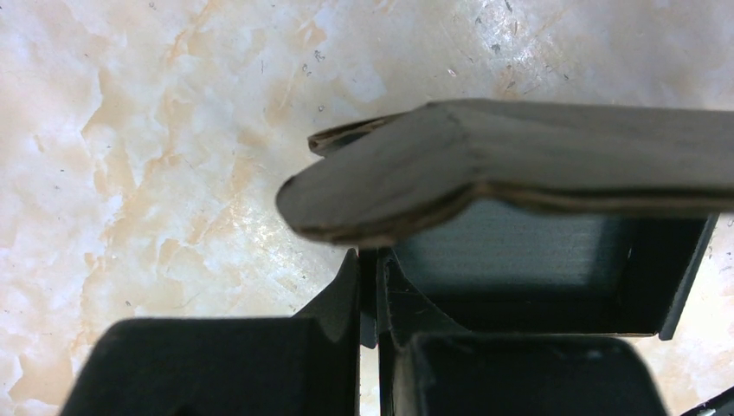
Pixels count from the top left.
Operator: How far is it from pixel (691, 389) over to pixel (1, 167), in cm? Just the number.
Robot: 34.6
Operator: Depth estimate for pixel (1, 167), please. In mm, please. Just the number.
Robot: 152
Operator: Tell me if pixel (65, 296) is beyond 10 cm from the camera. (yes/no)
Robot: yes
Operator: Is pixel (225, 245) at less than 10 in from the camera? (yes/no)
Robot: yes
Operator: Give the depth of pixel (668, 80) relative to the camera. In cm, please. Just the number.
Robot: 14.6
